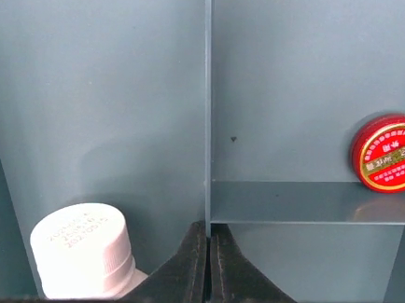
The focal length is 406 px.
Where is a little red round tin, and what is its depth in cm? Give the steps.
Position in the image: (393, 152)
Edge pixels: (394, 114), (394, 192)
Size in pixels = 192 − 114 = 78 px
Physical size ≈ 2.6 cm
Depth = focal length × physical size / size in pixels = 406 × 2.6 / 78 = 13.5 cm
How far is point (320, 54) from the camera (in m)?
0.121
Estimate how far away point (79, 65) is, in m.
0.124
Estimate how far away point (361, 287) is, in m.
0.165
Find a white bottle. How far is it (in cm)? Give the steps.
Position in the image: (79, 241)
Edge pixels: (36, 265), (129, 241)
Size in pixels = √((129 − 36)² + (265 − 241)²) = 96 px
Physical size ≈ 2.9 cm
Depth = focal length × physical size / size in pixels = 406 × 2.9 / 96 = 12.3 cm
